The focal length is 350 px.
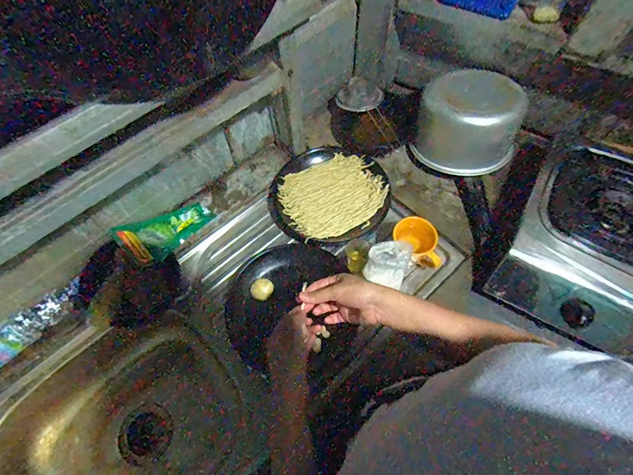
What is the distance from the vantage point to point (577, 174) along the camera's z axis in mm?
643

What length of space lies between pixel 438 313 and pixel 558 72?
1.505 ft

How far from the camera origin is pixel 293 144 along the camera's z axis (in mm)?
824

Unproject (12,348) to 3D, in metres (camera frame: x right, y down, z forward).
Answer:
(-0.550, 0.201, 0.628)

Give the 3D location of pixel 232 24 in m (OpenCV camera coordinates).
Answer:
(-0.150, -0.380, 0.621)

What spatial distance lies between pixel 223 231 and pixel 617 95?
73.5 centimetres

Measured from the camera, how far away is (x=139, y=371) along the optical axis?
64.6 centimetres

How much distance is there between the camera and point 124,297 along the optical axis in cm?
68.3

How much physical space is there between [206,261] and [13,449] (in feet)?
1.563

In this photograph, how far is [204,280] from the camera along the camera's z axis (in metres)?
0.726

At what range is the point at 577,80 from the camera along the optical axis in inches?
21.99

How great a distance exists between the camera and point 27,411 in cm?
67.5

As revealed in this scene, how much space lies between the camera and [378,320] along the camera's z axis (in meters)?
0.474

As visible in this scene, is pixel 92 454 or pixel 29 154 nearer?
pixel 29 154

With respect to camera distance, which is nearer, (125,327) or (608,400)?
(608,400)

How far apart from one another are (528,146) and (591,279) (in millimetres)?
271

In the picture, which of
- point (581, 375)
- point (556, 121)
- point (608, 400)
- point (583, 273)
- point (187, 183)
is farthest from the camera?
point (187, 183)

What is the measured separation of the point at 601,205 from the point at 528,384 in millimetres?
572

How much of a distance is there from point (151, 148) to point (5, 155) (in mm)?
228

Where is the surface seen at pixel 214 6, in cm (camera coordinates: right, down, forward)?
(-17.8, -40.1, 60.4)

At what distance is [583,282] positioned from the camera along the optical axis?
57.1cm

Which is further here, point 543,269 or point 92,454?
point 92,454

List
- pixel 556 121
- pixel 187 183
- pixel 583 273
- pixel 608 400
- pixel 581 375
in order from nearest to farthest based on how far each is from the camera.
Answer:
pixel 608 400 < pixel 581 375 < pixel 583 273 < pixel 556 121 < pixel 187 183
